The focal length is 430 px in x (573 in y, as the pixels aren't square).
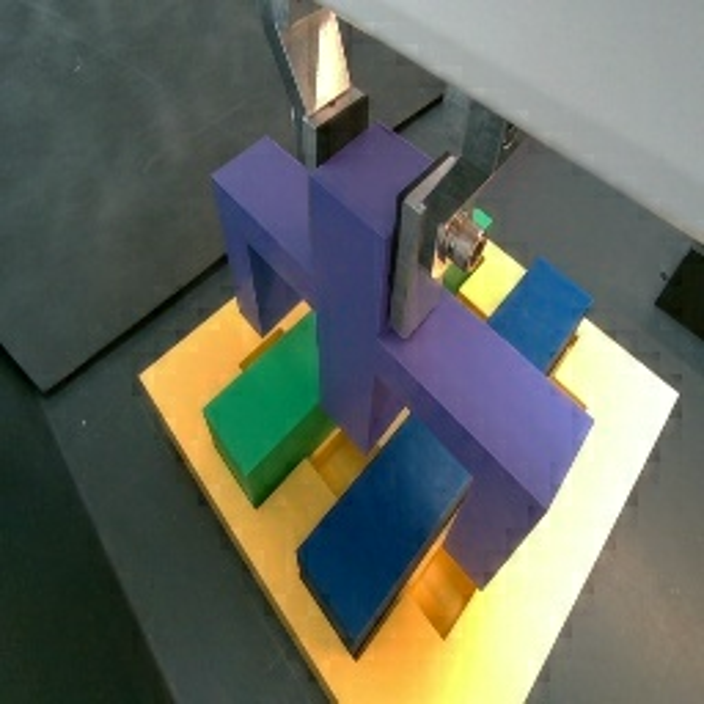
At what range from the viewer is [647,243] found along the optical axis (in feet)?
1.30

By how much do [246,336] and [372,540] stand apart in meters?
0.13

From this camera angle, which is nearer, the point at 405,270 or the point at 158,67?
the point at 405,270

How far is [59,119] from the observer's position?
301 millimetres

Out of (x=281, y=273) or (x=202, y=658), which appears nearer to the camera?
(x=281, y=273)

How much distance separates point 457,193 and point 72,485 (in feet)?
0.92

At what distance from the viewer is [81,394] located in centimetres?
31.2

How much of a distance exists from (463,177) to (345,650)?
16.0cm

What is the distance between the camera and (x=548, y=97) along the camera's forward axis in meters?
0.06

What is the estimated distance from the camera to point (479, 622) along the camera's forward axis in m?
0.20

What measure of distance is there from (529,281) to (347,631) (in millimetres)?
182

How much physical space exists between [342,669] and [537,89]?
0.18 meters

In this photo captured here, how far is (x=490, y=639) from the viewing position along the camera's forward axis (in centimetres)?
19.4

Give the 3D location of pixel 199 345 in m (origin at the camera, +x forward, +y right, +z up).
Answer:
(0.267, -0.090, 0.005)

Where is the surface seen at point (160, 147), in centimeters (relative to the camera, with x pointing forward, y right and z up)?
(33.7, -14.4, 12.3)

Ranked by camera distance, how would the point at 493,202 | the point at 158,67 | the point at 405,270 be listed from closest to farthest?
the point at 405,270 < the point at 158,67 < the point at 493,202

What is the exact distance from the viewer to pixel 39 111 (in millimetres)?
295

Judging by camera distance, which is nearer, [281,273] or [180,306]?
[281,273]

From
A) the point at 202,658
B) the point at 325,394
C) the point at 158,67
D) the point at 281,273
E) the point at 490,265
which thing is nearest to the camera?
the point at 281,273

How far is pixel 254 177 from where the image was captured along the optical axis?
0.18 meters

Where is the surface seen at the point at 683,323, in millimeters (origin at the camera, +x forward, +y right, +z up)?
(351, 280, 20)

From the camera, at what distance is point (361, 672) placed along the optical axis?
0.19 m

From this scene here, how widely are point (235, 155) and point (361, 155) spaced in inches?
10.59
